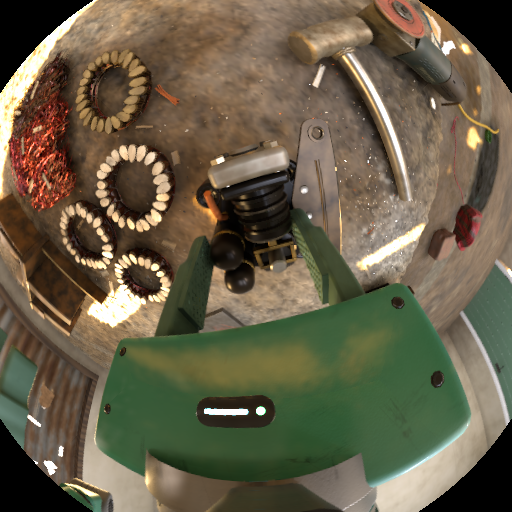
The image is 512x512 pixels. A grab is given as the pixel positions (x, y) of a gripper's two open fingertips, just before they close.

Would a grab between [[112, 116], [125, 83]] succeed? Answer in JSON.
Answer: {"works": false, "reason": "too_narrow"}

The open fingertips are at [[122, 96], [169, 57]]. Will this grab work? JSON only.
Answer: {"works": true}

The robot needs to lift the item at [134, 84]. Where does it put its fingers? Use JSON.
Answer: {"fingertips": [[100, 136], [110, 104]]}

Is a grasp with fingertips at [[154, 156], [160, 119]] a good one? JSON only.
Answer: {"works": false, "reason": "finger_hits_object"}

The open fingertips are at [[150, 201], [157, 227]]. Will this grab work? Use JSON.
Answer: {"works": true}

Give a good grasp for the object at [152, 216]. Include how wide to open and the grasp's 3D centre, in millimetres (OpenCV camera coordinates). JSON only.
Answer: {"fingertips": [[120, 142], [130, 168]], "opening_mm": 42, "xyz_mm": [-172, -132, 170]}

